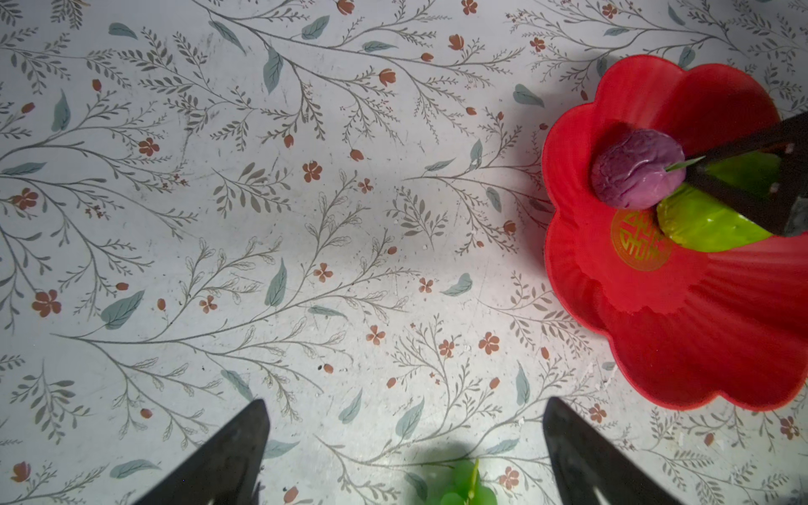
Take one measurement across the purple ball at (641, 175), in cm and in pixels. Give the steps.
Physical size ≈ 5.2 cm
Edge pixels: (618, 143), (660, 200)
Size in the image = √((660 - 618)² + (200 - 143)²) = 71 px
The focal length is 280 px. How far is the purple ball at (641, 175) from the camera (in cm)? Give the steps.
Distance from the camera = focal length · physical size / size in the image = 280 · 5.2 / 71 = 20.5 cm
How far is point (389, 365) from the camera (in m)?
0.222
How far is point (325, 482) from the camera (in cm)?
20.8
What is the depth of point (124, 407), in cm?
20.1
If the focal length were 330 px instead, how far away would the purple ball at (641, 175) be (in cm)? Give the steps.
Distance from the camera = focal length · physical size / size in the image = 330 · 5.2 / 71 = 24.2 cm
